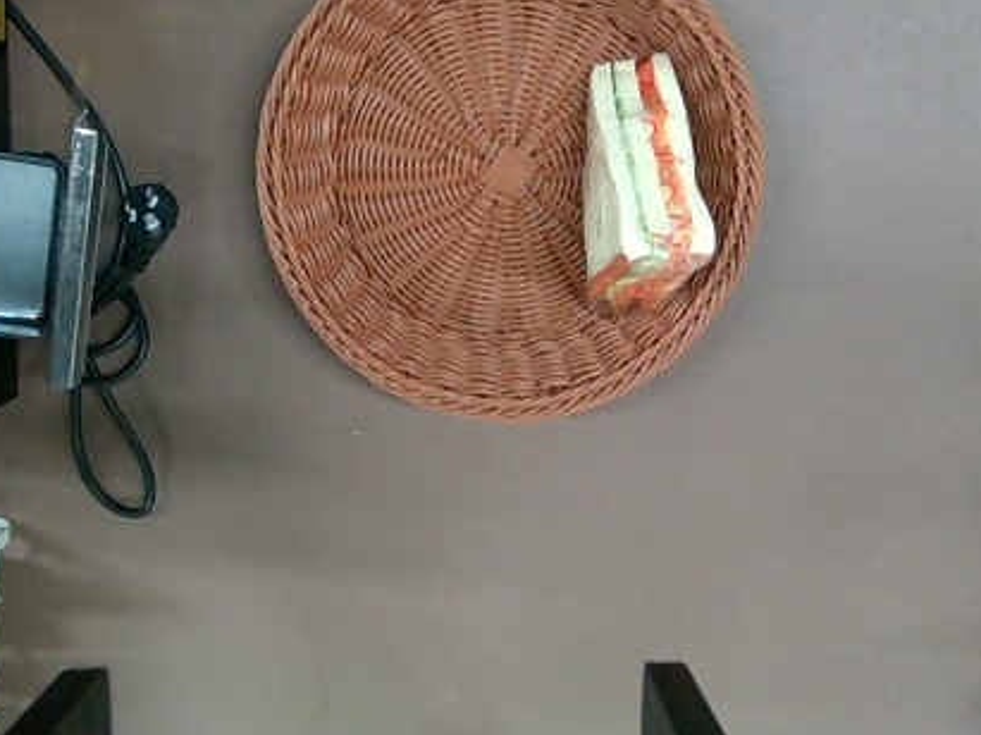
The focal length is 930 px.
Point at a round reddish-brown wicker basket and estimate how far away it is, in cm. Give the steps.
Location: (404, 156)
Endpoints: (256, 165), (762, 165)
Span in pixels = 762 − 256 = 506 px
Physical span ≈ 29.4 cm
Depth = focal length × physical span ÷ span in pixels = 930 × 29.4 ÷ 506 = 54.0 cm
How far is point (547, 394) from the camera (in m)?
0.571
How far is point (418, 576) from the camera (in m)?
0.649
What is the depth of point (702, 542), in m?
0.641
